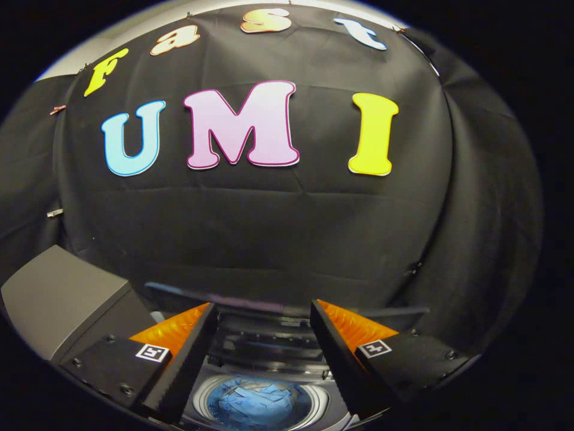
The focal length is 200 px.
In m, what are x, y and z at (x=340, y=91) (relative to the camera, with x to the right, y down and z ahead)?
(0.185, -0.450, 0.486)

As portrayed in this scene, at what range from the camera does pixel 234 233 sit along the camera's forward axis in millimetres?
663

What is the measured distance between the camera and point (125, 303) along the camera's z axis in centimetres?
19.4

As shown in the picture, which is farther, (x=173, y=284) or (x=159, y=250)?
(x=173, y=284)

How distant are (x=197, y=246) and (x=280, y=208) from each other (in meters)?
0.359

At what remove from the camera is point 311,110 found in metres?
0.511

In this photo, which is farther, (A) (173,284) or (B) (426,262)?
(A) (173,284)

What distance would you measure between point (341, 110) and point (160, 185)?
2.208 feet

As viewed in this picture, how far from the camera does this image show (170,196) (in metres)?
0.602

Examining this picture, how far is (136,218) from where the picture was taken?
0.621 metres

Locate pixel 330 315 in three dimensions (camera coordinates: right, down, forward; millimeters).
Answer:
(31, 76, 114)

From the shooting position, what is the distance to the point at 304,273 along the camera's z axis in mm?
734

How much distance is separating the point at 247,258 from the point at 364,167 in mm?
550

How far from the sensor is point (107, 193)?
56.6cm

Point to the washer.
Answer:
(264, 353)

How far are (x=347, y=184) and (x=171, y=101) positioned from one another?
0.678m

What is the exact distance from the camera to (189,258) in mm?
701
